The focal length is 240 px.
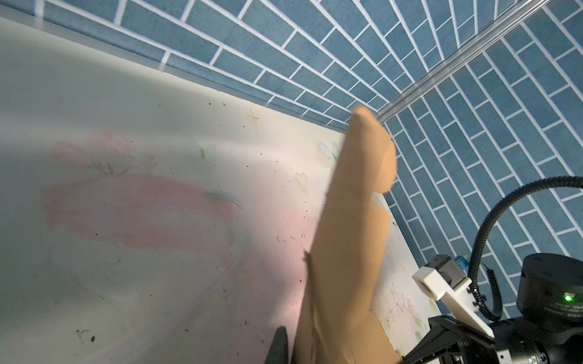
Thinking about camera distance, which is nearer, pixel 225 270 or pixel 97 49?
pixel 225 270

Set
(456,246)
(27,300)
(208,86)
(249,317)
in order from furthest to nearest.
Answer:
(456,246)
(208,86)
(249,317)
(27,300)

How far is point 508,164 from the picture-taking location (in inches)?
23.96

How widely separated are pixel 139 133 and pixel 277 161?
212mm

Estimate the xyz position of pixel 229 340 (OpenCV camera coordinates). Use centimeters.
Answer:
(-6.1, 14.5, 22.2)

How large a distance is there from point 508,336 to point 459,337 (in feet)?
0.187

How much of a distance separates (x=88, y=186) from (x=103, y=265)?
67mm

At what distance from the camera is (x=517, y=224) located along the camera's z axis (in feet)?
1.949

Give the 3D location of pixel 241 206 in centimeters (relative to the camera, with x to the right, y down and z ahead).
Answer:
(-6.7, 3.2, 31.4)

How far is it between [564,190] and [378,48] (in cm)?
53.5

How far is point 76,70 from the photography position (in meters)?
0.253

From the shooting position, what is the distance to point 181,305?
21.0 cm

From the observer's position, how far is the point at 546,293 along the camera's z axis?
0.772ft

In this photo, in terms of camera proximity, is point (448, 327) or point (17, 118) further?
point (448, 327)

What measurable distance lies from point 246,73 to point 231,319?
376 millimetres

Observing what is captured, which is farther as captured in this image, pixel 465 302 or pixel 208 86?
pixel 208 86

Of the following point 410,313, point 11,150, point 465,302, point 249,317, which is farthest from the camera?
point 410,313

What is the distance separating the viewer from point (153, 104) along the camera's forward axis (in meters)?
0.297

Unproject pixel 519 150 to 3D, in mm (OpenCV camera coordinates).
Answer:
(575, -73, 597)

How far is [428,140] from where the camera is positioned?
724 mm

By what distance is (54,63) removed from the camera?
24.1cm

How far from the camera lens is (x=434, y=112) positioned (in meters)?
0.716

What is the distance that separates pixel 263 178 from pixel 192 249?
0.159 metres
